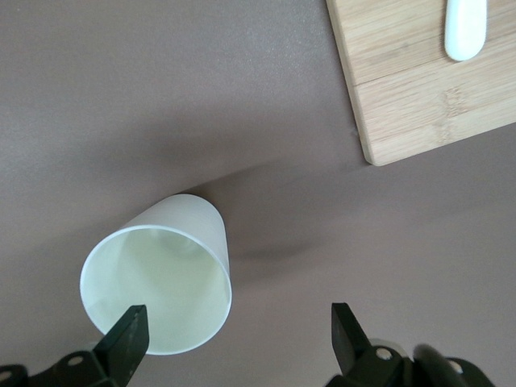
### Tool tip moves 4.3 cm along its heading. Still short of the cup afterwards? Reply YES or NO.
YES.

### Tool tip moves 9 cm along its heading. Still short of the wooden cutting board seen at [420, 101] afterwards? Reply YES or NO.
NO.

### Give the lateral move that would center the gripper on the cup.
Left by 5.6 cm.

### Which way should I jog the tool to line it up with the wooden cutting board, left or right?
Right.

